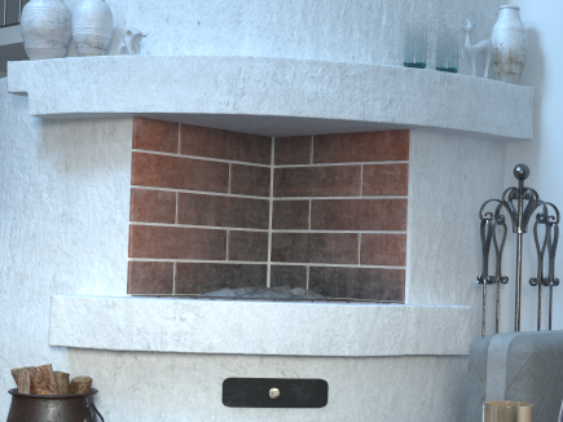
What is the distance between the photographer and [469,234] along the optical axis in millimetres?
4813

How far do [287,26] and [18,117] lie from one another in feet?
4.28

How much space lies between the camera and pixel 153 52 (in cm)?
470

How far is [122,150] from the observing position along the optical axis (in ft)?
15.4

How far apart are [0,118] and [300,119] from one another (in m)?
1.52

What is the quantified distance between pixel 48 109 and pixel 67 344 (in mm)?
938

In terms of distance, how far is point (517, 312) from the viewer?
4.52 metres

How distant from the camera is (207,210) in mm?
4912

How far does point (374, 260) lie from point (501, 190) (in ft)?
2.24

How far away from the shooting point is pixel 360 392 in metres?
4.56

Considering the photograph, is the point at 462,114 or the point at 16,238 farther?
the point at 16,238

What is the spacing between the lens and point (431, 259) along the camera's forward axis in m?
4.70

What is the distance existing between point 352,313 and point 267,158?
3.32 ft

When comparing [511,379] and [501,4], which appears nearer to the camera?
[511,379]

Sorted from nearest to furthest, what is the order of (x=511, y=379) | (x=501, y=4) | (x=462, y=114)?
(x=511, y=379)
(x=462, y=114)
(x=501, y=4)

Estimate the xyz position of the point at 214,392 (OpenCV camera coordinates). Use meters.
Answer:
(-0.26, 0.71, 4.53)

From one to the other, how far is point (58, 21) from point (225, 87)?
2.65ft

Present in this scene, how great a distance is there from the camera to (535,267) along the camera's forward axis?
4.85 metres

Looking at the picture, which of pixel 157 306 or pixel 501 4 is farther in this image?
pixel 501 4

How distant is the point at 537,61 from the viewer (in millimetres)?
4897

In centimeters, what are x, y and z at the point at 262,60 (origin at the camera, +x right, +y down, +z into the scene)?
(-7, -58, 444)

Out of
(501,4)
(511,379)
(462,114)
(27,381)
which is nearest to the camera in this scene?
(511,379)

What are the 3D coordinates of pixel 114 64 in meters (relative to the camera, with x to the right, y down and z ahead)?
(-0.64, -0.57, 4.57)
